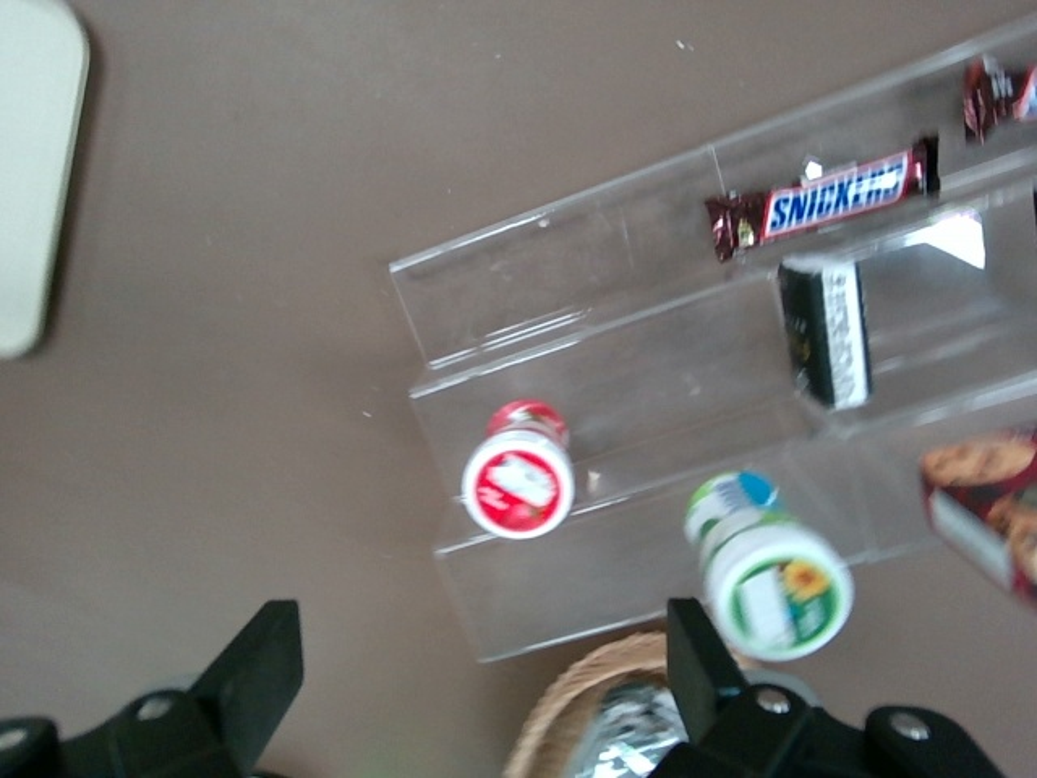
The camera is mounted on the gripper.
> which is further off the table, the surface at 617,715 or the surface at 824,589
the surface at 824,589
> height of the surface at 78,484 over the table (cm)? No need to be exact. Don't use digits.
zero centimetres
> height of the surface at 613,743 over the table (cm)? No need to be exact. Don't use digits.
nine centimetres
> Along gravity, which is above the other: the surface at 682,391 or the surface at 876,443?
the surface at 876,443
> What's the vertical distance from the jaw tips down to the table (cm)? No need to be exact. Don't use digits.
thirty-three centimetres
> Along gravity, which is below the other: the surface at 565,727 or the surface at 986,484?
the surface at 565,727
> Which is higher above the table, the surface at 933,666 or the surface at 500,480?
the surface at 500,480
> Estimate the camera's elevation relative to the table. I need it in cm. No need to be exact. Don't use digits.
forty-seven centimetres
